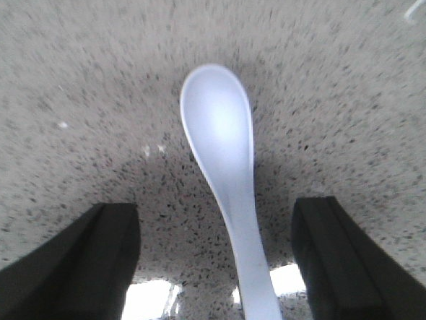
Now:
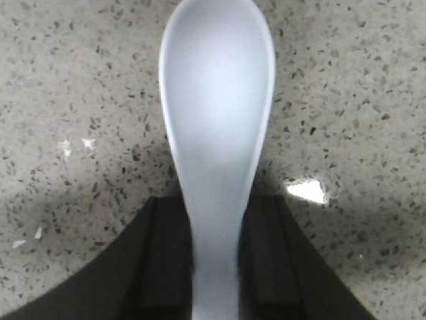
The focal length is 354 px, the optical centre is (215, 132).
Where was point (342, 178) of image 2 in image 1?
[326, 179]
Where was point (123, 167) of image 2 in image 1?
[183, 165]
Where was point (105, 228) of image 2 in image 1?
[168, 205]
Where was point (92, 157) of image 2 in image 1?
[163, 157]
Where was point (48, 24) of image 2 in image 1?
[143, 75]
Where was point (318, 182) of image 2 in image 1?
[310, 181]
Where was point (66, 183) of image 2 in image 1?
[144, 173]
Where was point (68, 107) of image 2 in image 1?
[150, 125]
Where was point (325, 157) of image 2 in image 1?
[315, 164]
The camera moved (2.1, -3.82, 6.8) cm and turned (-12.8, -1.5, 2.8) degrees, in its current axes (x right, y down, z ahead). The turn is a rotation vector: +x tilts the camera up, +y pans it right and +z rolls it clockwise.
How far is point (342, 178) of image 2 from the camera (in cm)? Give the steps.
Same point in image 1: (326, 179)
Lens distortion: small
Without the rotation = (326, 179) rotated by (12.8, 1.5, -2.8) degrees = (336, 94)
Disparity in y = 94 − 178 = -84 px
Pixels from centre = 94 − 132 = -38 px
Depth = (focal length × move down − pixels from centre × move ahead) / disparity = (354 × (-3.82) − (-38) × 6.8) / (-84) = (-1352.28 − (-258.4)) / (-84) = -1093.88 / (-84) = 13.0 cm
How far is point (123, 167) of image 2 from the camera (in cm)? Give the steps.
Same point in image 1: (183, 165)
Lens distortion: small
Without the rotation = (183, 165) rotated by (12.8, 1.5, -2.8) degrees = (192, 87)
Disparity in y = 87 − 167 = -80 px
Pixels from centre = 87 − 132 = -45 px
Depth = (focal length × move down − pixels from centre × move ahead) / disparity = (354 × (-3.82) − (-45) × 6.8) / (-80) = (-1352.28 − (-306)) / (-80) = -1046.28 / (-80) = 13.1 cm
